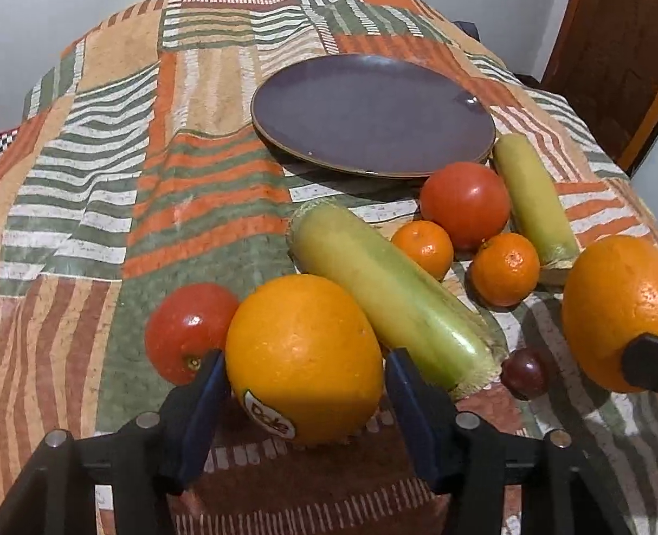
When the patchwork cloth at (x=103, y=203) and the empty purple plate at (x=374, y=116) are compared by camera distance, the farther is the empty purple plate.
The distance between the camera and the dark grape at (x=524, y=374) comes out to 4.9 in.
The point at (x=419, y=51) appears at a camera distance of 13.7 in.
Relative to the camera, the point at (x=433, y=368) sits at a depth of 4.8 in.
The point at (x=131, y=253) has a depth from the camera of 7.2 in.
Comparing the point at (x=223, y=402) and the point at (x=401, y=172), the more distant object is the point at (x=401, y=172).
